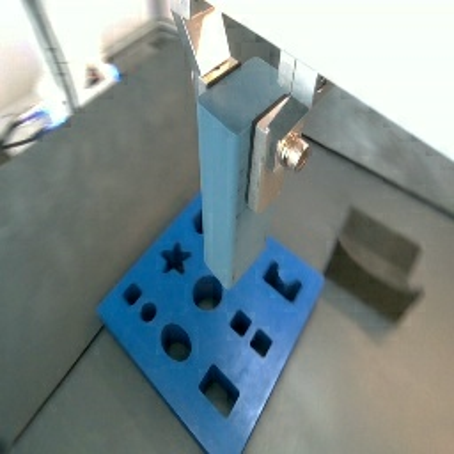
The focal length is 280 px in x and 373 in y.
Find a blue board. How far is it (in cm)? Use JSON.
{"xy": [206, 320], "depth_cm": 37.0}
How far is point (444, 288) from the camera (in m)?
0.45
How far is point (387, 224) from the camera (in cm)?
51.2
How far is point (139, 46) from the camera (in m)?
0.90
